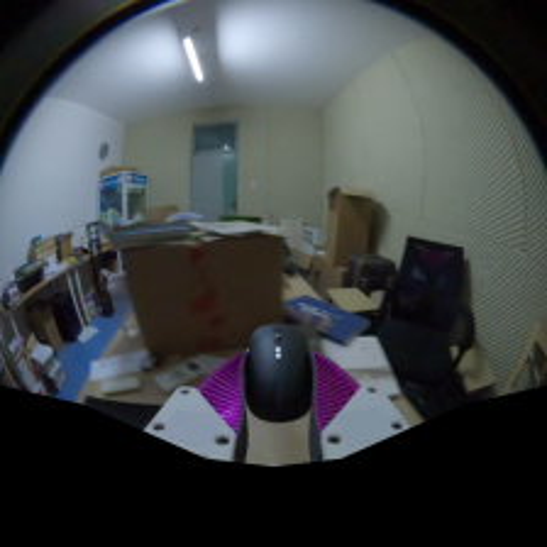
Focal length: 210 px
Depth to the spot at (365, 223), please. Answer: Estimated at 201.0 centimetres.
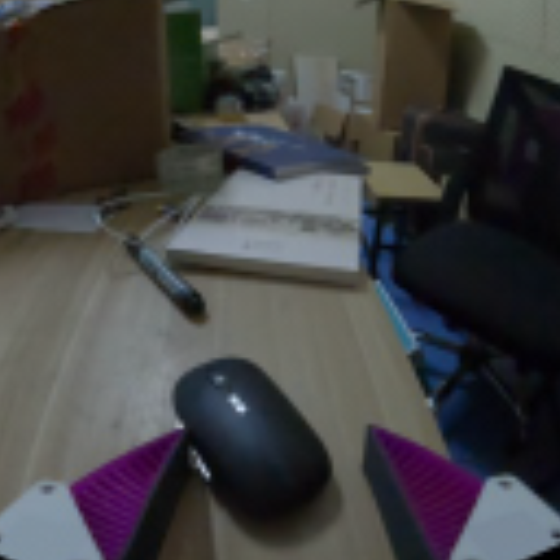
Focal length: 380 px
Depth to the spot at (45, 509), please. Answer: Estimated at 7.6 centimetres.
